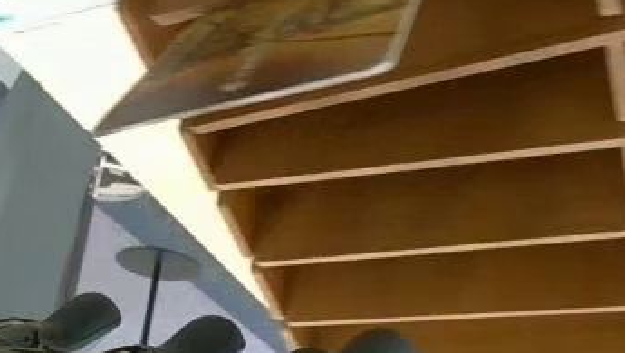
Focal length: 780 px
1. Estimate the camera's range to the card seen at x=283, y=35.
14.5 cm
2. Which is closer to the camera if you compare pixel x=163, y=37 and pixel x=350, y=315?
Pixel x=163, y=37
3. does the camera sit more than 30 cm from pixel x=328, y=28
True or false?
False
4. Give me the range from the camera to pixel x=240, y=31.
15.8 cm
